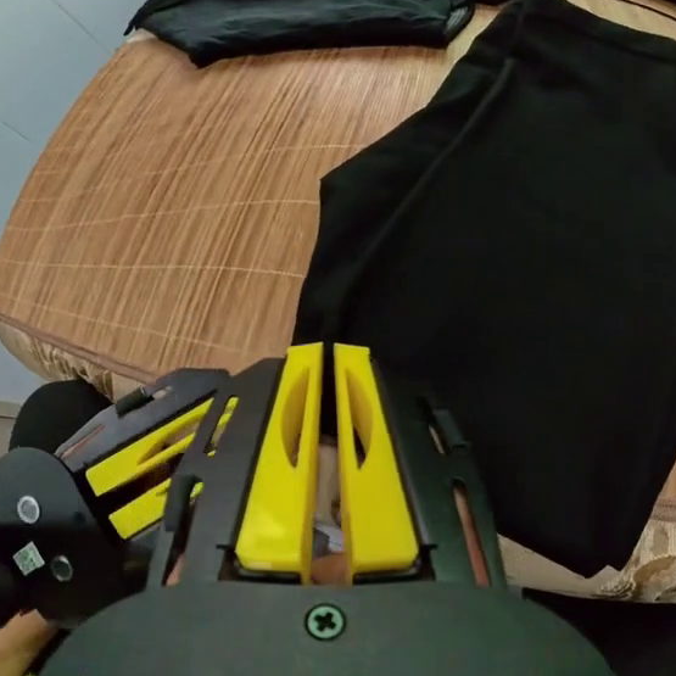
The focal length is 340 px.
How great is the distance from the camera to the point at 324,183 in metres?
0.251

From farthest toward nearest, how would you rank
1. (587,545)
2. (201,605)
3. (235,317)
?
1. (235,317)
2. (587,545)
3. (201,605)

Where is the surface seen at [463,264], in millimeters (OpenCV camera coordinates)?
(75, -44, 195)

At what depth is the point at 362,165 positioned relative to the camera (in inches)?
9.50

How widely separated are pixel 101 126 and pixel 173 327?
578 millimetres

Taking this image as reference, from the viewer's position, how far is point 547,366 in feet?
0.558

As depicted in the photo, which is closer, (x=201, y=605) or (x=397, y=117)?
(x=201, y=605)

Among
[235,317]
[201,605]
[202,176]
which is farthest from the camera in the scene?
[202,176]

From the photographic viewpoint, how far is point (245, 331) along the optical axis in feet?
0.853

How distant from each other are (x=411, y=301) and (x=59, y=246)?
55.0cm

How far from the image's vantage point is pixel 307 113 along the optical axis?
32.2 cm

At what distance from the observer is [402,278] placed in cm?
19.8

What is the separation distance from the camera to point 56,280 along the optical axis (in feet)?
1.302

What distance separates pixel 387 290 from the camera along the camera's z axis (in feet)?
0.654

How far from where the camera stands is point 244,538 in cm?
6.0

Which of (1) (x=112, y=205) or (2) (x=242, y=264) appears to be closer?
(2) (x=242, y=264)

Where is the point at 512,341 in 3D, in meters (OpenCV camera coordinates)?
(0.098, 0.001, 0.179)

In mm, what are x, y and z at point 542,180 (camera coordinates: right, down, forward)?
(144, -113, 204)

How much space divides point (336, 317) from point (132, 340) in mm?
225

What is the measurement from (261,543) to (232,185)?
13.33 inches

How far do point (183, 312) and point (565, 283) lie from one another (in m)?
0.297

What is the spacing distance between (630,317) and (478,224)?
0.111 meters

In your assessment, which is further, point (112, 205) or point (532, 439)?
point (112, 205)
